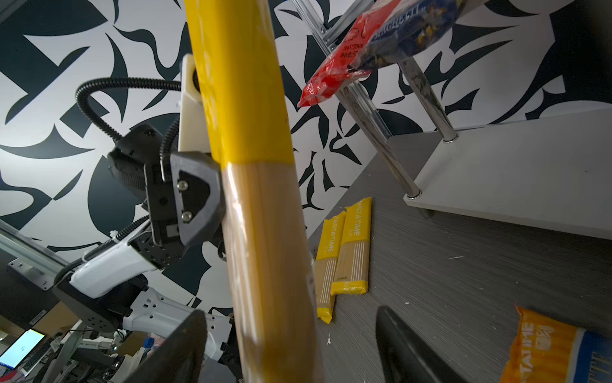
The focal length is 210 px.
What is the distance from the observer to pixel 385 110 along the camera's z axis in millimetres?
796

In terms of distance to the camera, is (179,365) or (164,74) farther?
(164,74)

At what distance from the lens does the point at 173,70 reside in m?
0.61

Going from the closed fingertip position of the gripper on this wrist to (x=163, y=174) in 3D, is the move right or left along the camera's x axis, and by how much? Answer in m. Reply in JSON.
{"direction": "left", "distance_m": 0.095}

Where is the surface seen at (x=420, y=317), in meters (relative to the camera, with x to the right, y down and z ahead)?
(0.216, 0.196, 0.362)

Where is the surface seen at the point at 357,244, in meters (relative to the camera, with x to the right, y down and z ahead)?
(0.163, 0.121, 0.543)

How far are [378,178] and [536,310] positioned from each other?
46.7cm

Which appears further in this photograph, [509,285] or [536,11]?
[536,11]

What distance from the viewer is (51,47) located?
52.5cm

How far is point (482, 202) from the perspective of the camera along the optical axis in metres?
0.35

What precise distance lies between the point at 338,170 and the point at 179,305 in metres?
0.66

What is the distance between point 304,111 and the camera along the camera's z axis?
0.77 meters

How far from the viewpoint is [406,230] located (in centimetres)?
49.5

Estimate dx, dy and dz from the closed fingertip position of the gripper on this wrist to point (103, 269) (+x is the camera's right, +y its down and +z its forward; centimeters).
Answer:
(-25.9, 4.8, 20.2)

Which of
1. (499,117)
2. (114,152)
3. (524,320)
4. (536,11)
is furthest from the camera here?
(499,117)

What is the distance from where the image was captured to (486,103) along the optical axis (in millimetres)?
528

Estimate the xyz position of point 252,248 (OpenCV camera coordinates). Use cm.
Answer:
(-1.5, 1.9, 8.1)

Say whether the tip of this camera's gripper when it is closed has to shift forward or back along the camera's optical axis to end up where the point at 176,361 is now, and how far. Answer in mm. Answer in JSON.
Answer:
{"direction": "back", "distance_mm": 27}

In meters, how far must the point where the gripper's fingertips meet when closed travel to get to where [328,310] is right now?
0.44

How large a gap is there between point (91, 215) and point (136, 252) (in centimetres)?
50.2

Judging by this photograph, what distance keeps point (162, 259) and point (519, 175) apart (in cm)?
52.8

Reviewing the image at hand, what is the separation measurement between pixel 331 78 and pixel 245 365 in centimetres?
28.6

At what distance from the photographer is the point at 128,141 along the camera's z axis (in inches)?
8.71

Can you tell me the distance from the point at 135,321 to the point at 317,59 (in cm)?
82.9

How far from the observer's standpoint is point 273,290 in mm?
80

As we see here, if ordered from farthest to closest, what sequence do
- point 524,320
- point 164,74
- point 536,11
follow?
point 164,74
point 536,11
point 524,320

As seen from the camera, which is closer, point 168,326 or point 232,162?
point 232,162
